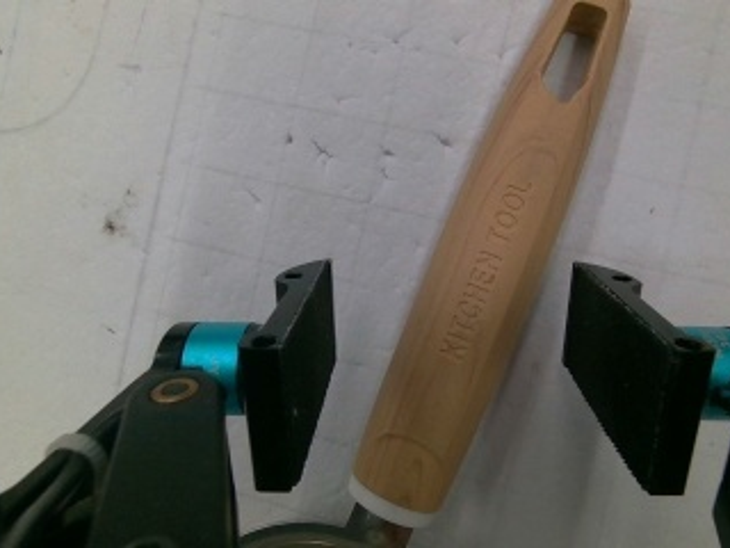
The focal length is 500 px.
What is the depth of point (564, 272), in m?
0.116
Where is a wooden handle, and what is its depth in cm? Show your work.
Position in the image: (482, 279)
Endpoints: (442, 235), (542, 274)
Span in pixels = √((542 - 442)² + (274 - 235)²) = 107 px
Real span ≈ 2.3 cm
Distance from the camera = focal length × real span / span in pixels = 500 × 2.3 / 107 = 10.7 cm
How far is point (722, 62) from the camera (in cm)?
11.4
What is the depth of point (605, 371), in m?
0.076
